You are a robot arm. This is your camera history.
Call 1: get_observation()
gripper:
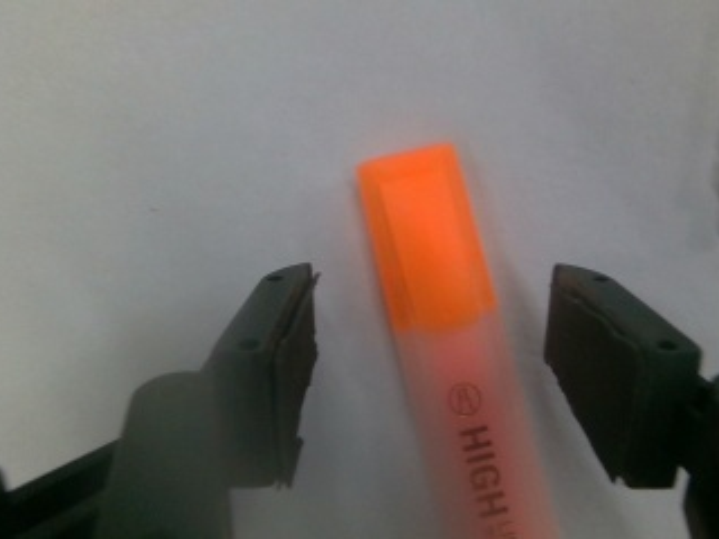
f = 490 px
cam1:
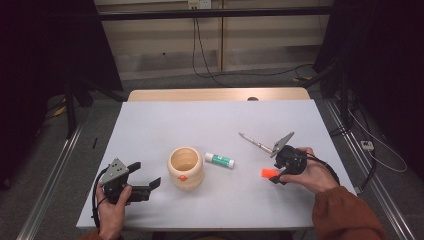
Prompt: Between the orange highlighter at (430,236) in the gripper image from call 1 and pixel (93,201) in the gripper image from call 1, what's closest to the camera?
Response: The orange highlighter at (430,236) in the gripper image from call 1.

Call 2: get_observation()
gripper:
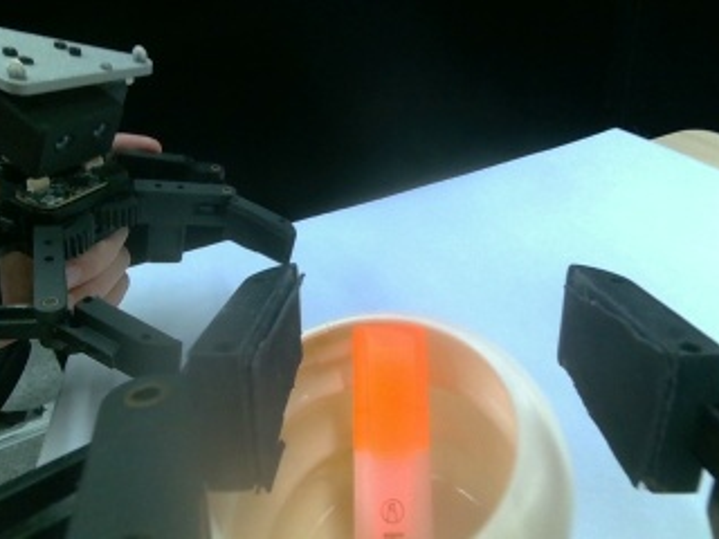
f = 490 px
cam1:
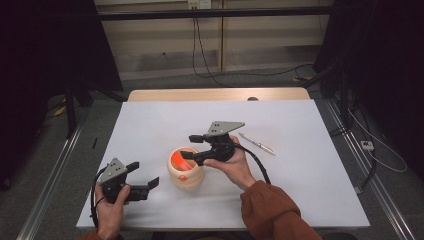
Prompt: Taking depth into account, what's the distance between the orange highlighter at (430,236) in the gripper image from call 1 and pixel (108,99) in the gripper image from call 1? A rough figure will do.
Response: 9 cm.

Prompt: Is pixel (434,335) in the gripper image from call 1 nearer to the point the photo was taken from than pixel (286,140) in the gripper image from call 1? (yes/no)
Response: Yes.

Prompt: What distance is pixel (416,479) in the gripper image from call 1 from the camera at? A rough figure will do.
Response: 12 cm.

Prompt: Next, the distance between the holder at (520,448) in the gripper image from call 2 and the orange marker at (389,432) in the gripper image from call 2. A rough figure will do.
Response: 5 cm.

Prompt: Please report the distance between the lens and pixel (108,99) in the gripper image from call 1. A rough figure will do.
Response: 13 cm.

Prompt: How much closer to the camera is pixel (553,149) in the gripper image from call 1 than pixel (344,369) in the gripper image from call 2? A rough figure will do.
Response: 5 cm.

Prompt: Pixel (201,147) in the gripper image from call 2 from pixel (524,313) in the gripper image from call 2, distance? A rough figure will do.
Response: 59 cm.

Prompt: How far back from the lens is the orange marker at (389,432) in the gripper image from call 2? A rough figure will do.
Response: 14 cm.

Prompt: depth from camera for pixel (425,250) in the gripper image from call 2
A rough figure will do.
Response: 36 cm.

